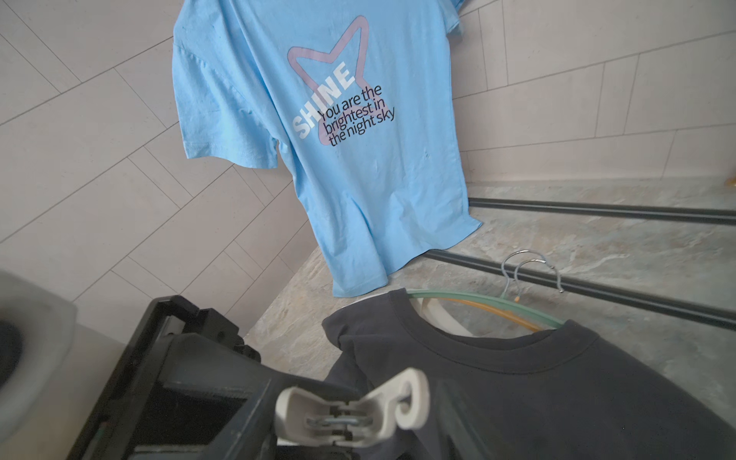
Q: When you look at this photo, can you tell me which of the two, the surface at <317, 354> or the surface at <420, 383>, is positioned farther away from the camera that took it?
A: surface at <317, 354>
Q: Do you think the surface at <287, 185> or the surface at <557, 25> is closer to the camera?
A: surface at <557, 25>
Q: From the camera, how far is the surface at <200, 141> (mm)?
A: 438
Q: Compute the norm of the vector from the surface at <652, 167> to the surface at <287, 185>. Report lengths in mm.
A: 789
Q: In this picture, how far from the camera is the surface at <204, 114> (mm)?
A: 414
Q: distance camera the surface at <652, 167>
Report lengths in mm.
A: 453
